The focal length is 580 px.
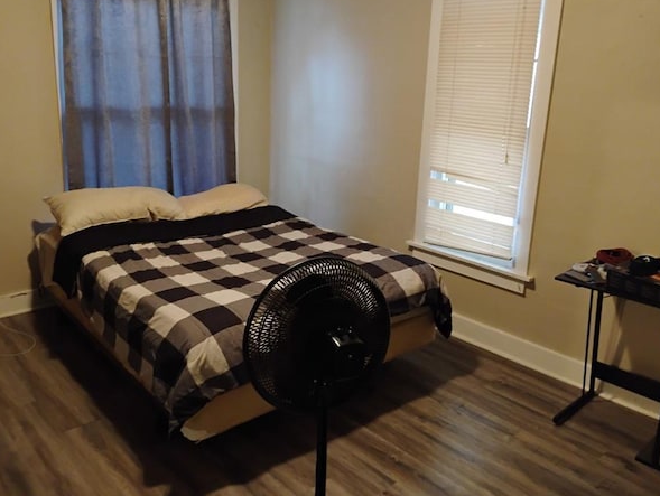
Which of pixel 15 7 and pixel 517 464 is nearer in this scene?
pixel 517 464

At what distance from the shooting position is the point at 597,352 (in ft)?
9.29

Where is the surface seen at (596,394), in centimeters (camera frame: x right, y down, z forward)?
(131, 72, 287)

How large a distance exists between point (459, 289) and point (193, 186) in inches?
74.9

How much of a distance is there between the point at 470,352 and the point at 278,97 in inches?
92.9

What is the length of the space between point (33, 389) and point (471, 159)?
2502 mm

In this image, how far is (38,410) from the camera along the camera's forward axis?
256 centimetres

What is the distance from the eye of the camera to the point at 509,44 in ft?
9.70

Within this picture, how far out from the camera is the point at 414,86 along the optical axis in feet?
11.3

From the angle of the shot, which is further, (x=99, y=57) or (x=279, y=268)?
(x=99, y=57)

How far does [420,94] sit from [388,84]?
266mm

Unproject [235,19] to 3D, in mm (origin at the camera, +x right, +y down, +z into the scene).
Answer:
(-663, -1609, 4101)

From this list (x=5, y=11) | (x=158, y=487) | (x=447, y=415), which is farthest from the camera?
(x=5, y=11)

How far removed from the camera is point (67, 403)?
263 centimetres

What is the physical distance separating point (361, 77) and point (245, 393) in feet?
7.58

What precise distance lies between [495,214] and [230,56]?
2.10m

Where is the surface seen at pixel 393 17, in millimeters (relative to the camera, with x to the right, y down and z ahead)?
(384, -1387, 3497)

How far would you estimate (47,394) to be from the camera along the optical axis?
2.69m

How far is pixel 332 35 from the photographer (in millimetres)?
3907

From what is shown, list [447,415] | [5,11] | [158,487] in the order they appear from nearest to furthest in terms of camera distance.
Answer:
[158,487] → [447,415] → [5,11]

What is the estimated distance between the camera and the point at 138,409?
2.60m

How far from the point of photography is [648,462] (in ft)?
7.76
